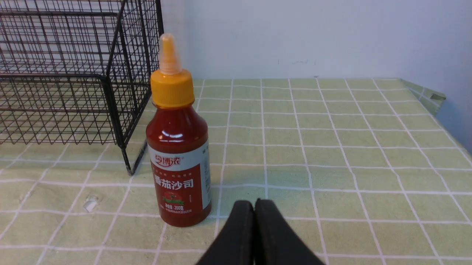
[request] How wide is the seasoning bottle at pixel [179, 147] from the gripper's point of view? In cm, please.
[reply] 5.1 cm
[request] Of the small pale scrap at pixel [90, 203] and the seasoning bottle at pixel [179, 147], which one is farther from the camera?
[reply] the small pale scrap
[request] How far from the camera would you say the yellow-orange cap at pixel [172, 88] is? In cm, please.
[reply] 24.7 cm
